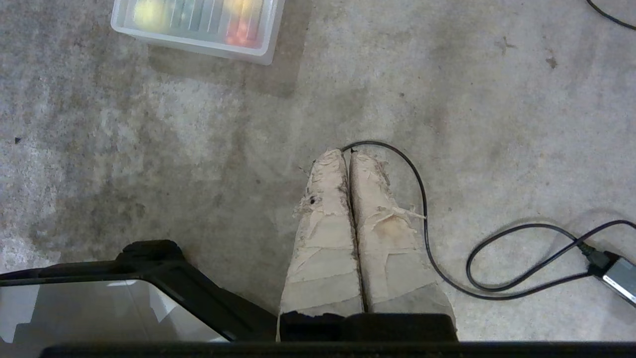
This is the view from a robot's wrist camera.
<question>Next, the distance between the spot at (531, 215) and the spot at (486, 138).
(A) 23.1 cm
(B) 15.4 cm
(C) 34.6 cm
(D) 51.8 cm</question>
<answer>B</answer>
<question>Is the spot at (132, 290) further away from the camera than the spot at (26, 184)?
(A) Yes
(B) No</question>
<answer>B</answer>
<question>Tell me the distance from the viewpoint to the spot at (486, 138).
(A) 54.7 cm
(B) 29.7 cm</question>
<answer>A</answer>
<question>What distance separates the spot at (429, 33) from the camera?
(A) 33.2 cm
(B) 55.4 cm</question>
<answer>B</answer>
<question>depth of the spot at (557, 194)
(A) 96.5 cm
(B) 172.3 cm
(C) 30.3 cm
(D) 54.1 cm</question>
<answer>D</answer>
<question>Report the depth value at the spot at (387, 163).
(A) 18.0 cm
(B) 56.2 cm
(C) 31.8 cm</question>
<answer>B</answer>
